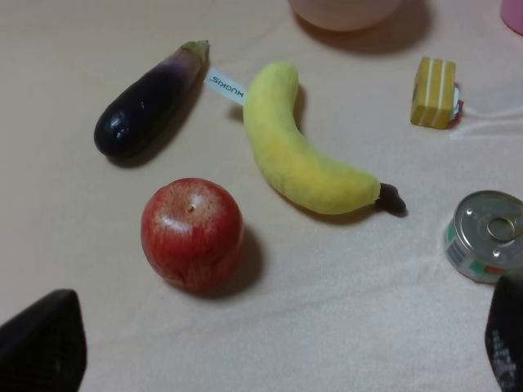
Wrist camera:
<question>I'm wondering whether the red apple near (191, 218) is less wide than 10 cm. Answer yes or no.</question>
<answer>yes</answer>
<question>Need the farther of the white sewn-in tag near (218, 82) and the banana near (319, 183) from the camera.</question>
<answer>the white sewn-in tag</answer>
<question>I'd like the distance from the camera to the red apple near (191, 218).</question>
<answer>approx. 33.2 cm</answer>
